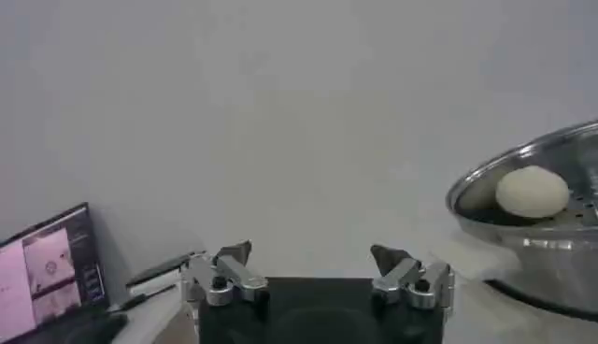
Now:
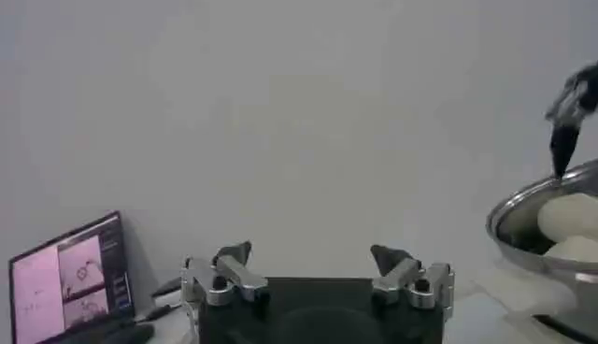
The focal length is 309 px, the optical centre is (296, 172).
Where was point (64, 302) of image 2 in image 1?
[34, 298]
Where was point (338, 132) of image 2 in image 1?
[309, 114]
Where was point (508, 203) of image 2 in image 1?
[468, 179]
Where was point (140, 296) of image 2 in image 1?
[114, 287]
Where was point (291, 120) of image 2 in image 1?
[262, 103]
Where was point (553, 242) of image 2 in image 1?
[511, 214]
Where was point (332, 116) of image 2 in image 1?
[302, 98]
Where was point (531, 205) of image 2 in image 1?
[489, 180]
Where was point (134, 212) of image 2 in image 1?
[104, 204]
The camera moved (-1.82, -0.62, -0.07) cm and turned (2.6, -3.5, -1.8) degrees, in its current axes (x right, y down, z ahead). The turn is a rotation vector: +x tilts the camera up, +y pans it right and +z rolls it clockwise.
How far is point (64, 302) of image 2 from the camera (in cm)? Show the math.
Same point in image 1: (34, 298)
Lens distortion: small
With the camera's turn undone = (34, 298) rotated by (-2.6, 3.5, 1.8) degrees = (57, 300)
Shift in x = 57 - 64 = -7 px, too small to triangulate
Estimated depth ≈ 76.4 cm
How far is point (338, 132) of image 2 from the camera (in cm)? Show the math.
Same point in image 1: (309, 114)
Lens distortion: small
With the camera's turn undone = (309, 114) rotated by (-2.6, 3.5, 1.8) degrees = (329, 129)
Shift in x = 329 - 338 = -9 px, too small to triangulate
Estimated depth ≈ 64.8 cm
